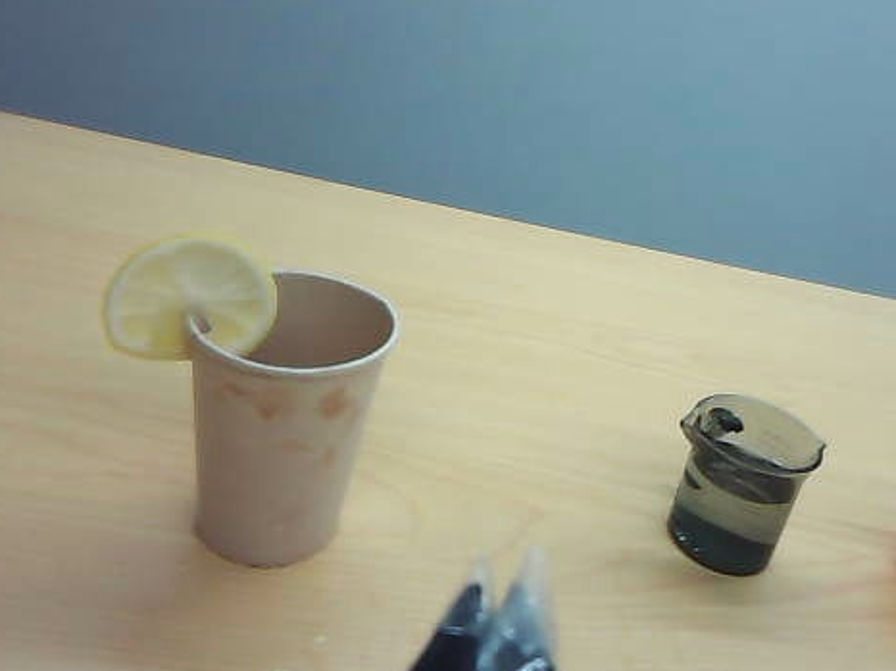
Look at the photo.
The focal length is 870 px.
From the jaws, the measuring cup near (743,481) is off to the right as seen in the photo.
In image terms, to be aligned with the gripper, the paper cup near (287,416) must travel to the right.
